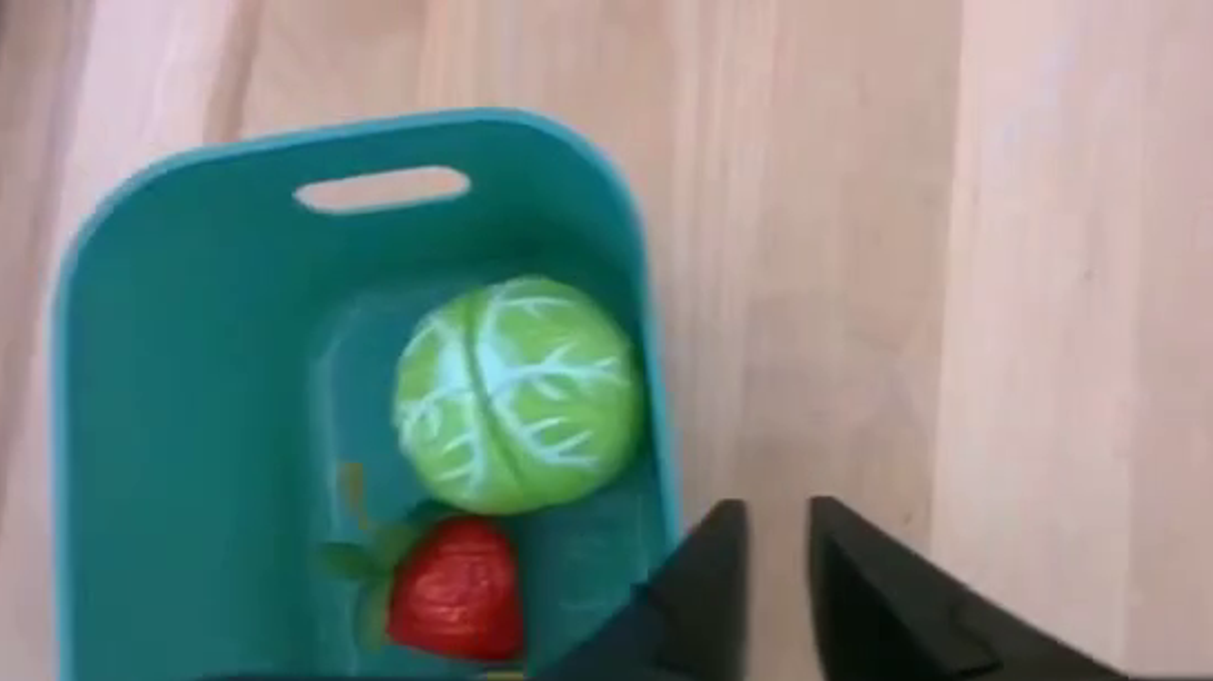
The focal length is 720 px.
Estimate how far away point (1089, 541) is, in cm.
17.0
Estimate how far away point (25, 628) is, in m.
0.178
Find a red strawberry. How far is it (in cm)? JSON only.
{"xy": [457, 615], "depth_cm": 15.2}
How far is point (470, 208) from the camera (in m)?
0.156
